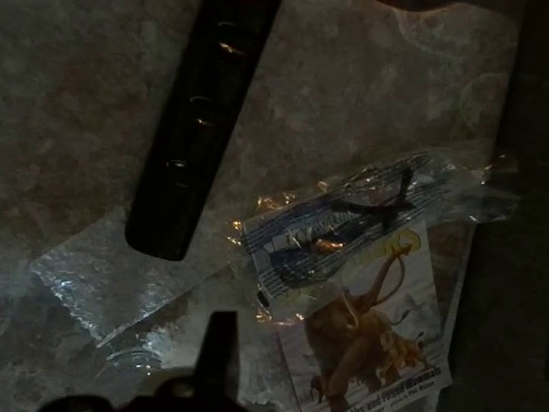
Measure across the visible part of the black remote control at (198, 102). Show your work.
Physical span ≈ 4.6 cm
Edge pixels: (171, 92), (237, 117)
Apparent span = sqrt((237 - 171)^2 + (117 - 92)^2) = 71 px
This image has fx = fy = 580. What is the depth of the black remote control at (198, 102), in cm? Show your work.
Depth = focal length * physical span / apparent span = 580 * 4.6 / 71 = 37.6 cm
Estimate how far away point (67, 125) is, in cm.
38.4
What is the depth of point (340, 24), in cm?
41.7
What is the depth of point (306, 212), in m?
0.442
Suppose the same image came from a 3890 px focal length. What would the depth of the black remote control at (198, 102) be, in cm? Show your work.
Depth = focal length * physical span / apparent span = 3890 * 4.6 / 71 = 252.0 cm
